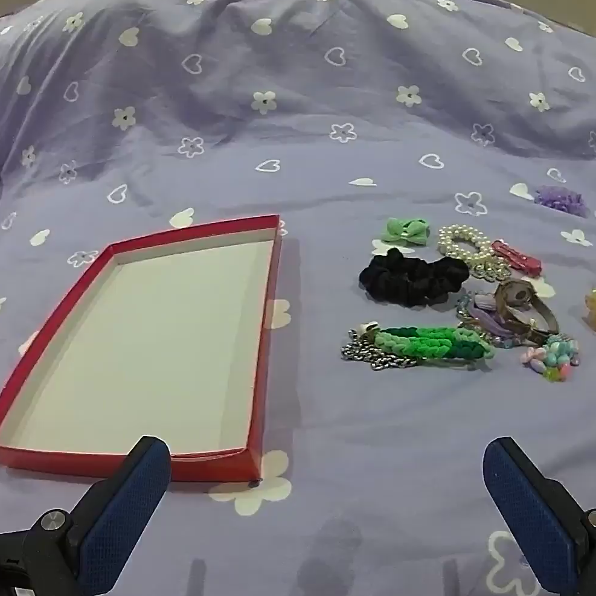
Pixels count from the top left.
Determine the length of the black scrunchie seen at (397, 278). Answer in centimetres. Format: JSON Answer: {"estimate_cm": 8.3}
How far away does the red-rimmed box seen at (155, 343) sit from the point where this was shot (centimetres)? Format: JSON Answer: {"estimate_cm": 27.8}
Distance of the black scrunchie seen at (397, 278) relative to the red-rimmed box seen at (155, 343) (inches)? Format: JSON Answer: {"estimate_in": 8.0}
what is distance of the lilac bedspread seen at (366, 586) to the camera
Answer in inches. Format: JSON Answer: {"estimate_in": 5.2}
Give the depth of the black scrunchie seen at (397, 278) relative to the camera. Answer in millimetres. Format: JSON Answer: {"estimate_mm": 297}
